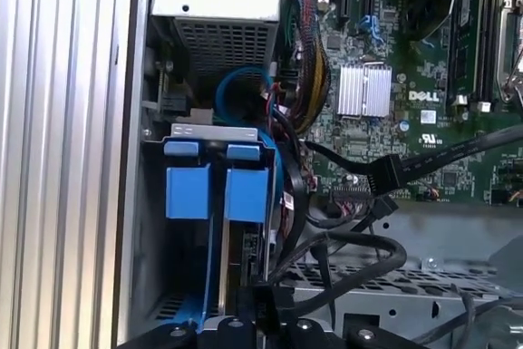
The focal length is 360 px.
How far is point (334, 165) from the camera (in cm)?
31.5
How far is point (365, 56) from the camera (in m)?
0.310
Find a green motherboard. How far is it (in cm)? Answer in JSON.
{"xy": [423, 123], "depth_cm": 31.1}
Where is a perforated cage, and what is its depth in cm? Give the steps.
Pixel: (219, 46)
Opposite edges: (185, 47), (272, 51)
Apparent size = sqrt((272 - 185)**2 + (51 - 47)**2) = 87 px
Actual size ~ 5.0 cm
Depth = focal length * actual size / apparent size = 360 * 5.0 / 87 = 20.7 cm
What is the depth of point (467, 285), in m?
0.269
